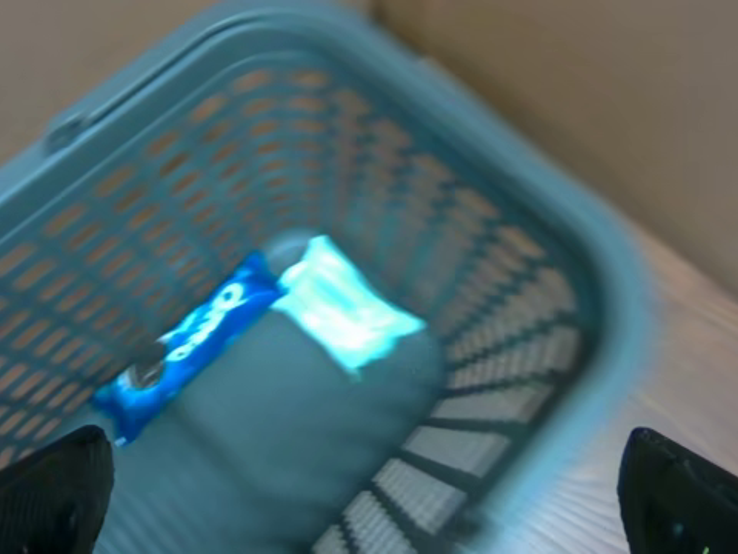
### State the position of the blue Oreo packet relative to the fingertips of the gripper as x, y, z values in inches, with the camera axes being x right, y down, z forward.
(-5.1, 0.3, 14.1)

